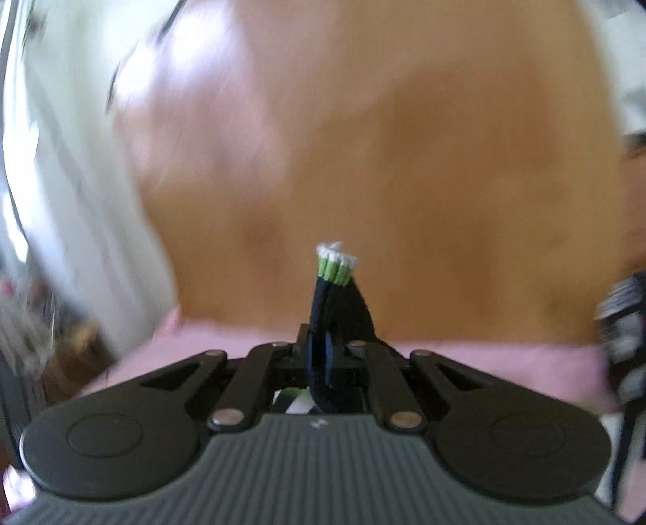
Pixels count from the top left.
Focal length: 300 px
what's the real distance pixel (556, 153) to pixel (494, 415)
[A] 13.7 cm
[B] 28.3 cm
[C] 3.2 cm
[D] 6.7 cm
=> B
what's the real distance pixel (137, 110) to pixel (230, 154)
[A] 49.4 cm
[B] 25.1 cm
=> B
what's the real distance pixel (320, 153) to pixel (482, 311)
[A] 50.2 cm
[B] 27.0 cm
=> B
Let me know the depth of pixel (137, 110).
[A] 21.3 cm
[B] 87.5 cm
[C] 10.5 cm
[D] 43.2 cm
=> D
